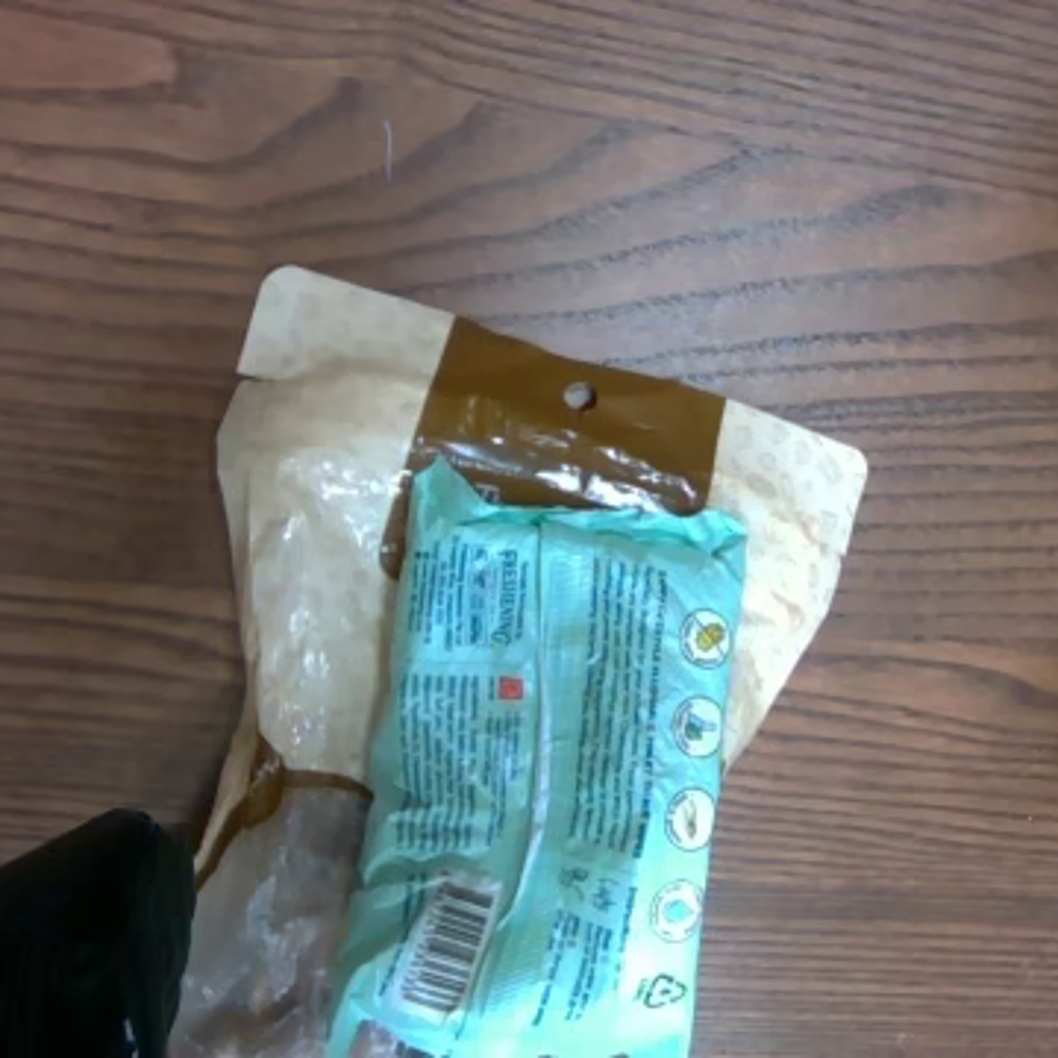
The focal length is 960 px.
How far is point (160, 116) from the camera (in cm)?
21.1
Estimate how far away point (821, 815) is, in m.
0.264
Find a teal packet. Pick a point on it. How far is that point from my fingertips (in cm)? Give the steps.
Where the fingertips would meet: at (624, 869), depth ≈ 9.5 cm
Teal packet: at (524, 930), depth ≈ 19.8 cm
Forward = object depth − fingertip depth = 19.8 − 9.5 = 10.3 cm
Right of the fingertips ≈ -2.2 cm
Down from the fingertips ≈ 4.9 cm
Total distance = √(forward² + right² + down²) = √(10.3² + (-2.2)² + 4.9²) = 11.6 cm
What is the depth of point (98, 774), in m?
0.229
